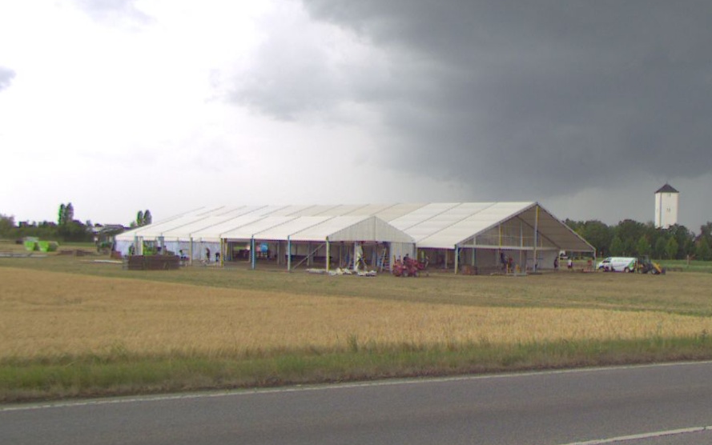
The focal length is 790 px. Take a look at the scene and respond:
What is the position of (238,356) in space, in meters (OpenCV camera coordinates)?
(-1.59, 1.76, 10.88)

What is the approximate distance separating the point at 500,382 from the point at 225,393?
10.9ft

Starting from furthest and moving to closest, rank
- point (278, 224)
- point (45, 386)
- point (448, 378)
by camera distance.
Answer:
point (278, 224)
point (448, 378)
point (45, 386)

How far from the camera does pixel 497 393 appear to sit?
28.9ft

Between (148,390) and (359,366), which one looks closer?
(148,390)

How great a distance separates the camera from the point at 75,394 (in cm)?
866

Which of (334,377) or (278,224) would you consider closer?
(334,377)

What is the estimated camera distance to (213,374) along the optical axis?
975 cm

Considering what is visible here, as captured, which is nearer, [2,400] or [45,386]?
[2,400]

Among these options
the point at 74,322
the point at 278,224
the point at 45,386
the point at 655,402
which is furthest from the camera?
the point at 278,224

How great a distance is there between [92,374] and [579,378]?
19.5ft

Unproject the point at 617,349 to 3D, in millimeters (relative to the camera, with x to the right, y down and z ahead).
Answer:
(4268, 1976, 12457)

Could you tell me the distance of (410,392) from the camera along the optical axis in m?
8.82

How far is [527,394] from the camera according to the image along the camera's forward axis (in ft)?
28.8

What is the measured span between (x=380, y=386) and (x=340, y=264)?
2501 inches

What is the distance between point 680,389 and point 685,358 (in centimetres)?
329

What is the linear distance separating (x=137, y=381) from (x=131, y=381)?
0.06 meters

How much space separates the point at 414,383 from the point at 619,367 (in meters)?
3.42

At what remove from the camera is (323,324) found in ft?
53.1

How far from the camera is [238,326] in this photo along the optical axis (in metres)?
15.9

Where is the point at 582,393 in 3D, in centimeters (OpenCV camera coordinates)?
(260, 188, 878)

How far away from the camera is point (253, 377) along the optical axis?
9.75m

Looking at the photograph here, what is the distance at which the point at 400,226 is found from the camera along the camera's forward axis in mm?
78019
